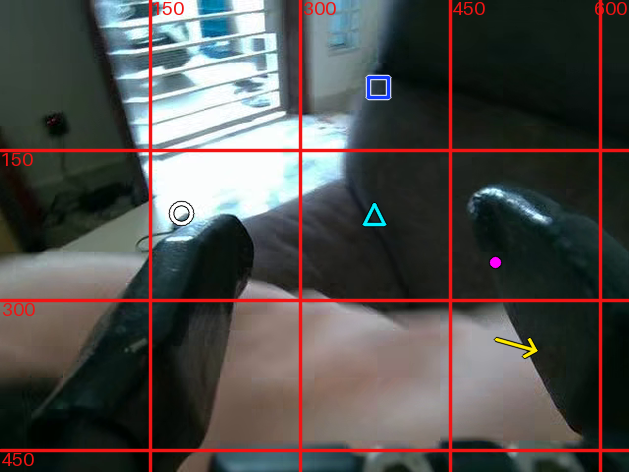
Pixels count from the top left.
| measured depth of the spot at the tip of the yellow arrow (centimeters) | 8.1 |
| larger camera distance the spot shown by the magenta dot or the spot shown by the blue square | spot shown by the blue square |
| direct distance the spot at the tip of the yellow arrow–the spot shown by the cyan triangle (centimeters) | 49.9 |
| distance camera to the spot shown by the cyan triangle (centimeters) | 57.6 |
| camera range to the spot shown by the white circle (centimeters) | 102.0 |
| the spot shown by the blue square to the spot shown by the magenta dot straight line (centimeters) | 52.9 |
